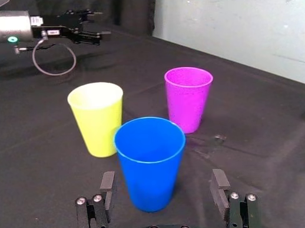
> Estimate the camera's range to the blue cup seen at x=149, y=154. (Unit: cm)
I'd estimate 25.8cm.
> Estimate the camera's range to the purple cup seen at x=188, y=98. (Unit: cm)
I'd estimate 30.0cm.
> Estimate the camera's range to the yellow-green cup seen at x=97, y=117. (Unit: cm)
I'd estimate 25.5cm.
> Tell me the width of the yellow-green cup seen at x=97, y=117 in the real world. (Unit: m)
Maybe 0.054m.
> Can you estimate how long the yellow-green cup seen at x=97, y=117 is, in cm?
I make the yellow-green cup seen at x=97, y=117 about 9.6cm.
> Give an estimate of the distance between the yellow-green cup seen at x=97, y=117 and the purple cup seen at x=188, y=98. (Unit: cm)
About 11.9cm, straight-line.
